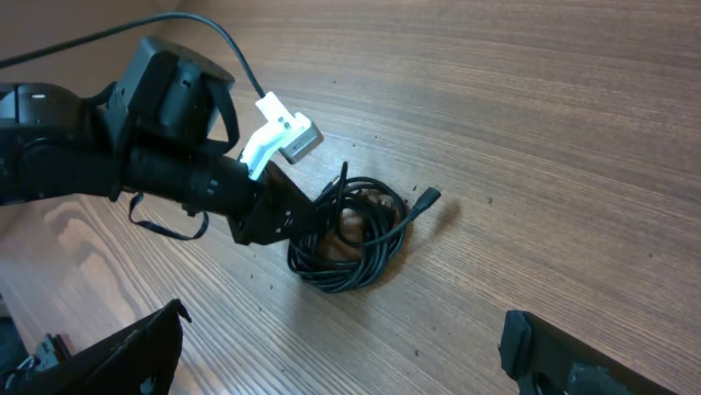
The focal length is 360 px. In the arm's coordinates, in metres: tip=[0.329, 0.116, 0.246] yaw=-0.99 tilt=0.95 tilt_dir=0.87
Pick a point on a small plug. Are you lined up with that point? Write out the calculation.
Small plug: pixel (425, 198)
Going straight down, the gripper lands at: (459, 361)
Gap right in the picture ≈ -0.010 m
Gap up in the picture ≈ 0.145 m
Picture right, in the arm's axes = (cos(yaw), sin(yaw)) = (cos(-0.99), sin(-0.99)) = (0.549, -0.836)
Picture up, in the arm's axes = (-sin(yaw), cos(yaw)) = (0.836, 0.549)
Move = gap right × picture right + gap up × picture up = -0.010 × (0.549, -0.836) + 0.145 × (0.836, 0.549) = (0.116, 0.088) m
Goal = tip + move = (0.329, 0.116) + (0.116, 0.088) = (0.445, 0.204) m
Distance to move = √(0.116² + 0.088²) = 0.146 m
Lined up (within 0.02 m)? 0.146 ≥ 0.02, so no
